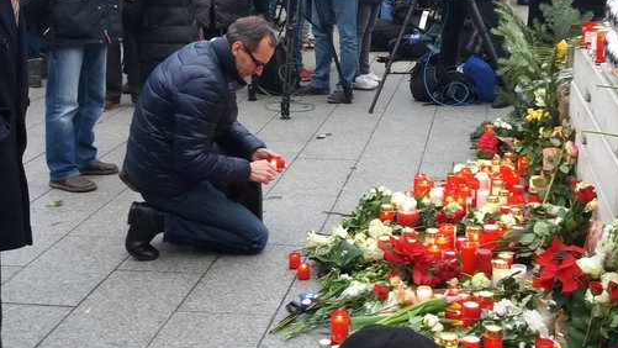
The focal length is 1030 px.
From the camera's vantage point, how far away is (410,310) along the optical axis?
4281mm

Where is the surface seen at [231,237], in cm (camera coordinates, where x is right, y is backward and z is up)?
(-40, -536, -33)

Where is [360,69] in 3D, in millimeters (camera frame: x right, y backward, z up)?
(509, -10047, 1023)

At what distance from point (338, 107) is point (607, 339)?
5.59 m

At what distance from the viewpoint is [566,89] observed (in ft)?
21.3

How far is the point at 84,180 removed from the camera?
21.9 feet

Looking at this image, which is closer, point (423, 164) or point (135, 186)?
point (135, 186)

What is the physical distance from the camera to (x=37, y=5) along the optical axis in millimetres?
6588

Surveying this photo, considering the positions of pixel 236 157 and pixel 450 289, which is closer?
pixel 450 289

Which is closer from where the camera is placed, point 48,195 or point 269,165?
point 269,165

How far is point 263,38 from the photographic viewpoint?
5.14m

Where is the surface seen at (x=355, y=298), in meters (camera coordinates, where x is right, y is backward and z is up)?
(0.21, -4.61, -0.55)

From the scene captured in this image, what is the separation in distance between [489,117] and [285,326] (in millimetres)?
4394

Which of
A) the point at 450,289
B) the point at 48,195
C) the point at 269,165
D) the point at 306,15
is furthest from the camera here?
the point at 306,15

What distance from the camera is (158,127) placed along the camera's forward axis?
5.25 metres

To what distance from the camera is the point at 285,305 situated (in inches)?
187

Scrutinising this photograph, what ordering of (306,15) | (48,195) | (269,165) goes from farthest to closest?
(306,15)
(48,195)
(269,165)

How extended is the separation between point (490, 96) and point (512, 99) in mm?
1638

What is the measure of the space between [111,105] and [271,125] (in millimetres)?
1567

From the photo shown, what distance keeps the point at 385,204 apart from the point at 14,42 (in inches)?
102

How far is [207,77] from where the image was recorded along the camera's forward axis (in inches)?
203

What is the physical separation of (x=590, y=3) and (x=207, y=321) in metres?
4.91

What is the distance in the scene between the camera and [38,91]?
9.83 metres
